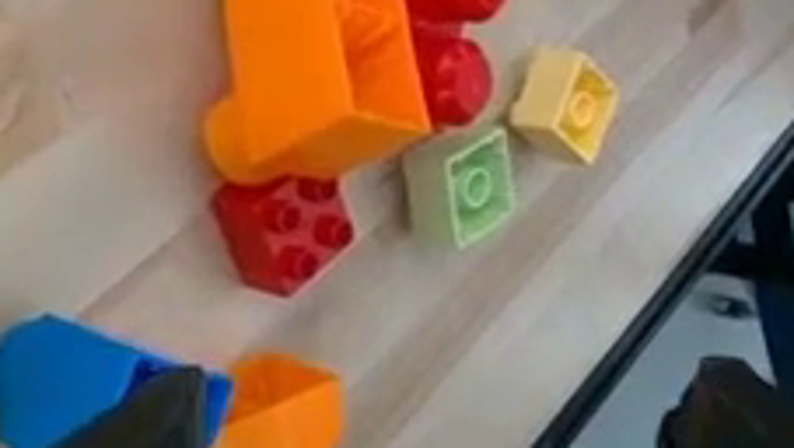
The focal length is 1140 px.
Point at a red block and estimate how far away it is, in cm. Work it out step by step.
Location: (281, 218)
Edge pixels: (227, 250), (346, 207)
Apparent size = sqrt((346 - 227)^2 + (250 - 207)^2) = 127 px
Physical size: about 3.7 cm
Depth = focal length * physical size / apparent size = 1140 * 3.7 / 127 = 33.2 cm
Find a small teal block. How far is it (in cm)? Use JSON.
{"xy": [64, 372], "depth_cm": 25.4}
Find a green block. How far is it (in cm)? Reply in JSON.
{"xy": [459, 166], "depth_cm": 37.4}
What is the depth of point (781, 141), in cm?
59.8
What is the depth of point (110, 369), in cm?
24.4
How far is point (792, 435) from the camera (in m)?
0.087
